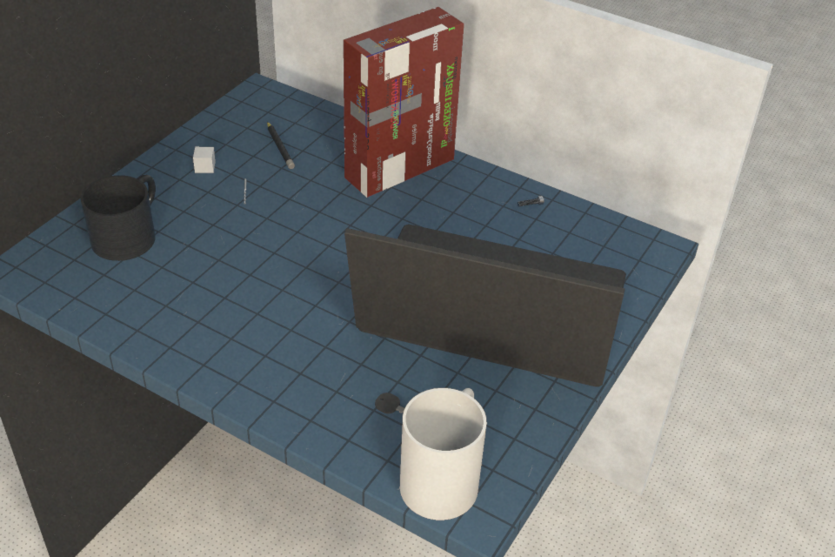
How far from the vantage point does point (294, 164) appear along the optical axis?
62.21 inches

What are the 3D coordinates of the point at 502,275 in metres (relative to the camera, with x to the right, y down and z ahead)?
(0.092, -0.003, 1.159)

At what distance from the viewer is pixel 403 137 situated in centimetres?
151.4

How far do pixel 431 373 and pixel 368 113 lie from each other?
1.244 feet

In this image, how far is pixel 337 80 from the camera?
179.6cm

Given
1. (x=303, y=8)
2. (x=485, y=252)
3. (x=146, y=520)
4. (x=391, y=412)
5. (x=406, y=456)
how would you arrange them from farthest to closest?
(x=146, y=520)
(x=303, y=8)
(x=485, y=252)
(x=391, y=412)
(x=406, y=456)

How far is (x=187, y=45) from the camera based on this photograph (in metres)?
1.59

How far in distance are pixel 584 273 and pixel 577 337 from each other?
0.731 feet

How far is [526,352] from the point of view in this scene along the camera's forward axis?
1.27 metres

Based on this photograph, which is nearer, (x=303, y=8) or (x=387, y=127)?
(x=387, y=127)

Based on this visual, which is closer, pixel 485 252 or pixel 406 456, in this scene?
pixel 406 456

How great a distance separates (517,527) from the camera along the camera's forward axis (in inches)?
45.24

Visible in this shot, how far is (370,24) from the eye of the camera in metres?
1.69

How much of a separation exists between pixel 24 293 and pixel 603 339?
0.73m

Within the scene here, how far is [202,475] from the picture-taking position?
2.00m

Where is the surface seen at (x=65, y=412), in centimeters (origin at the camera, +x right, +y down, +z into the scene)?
(-55.4, 21.1, 167.8)

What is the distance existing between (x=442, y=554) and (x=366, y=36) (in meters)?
0.94
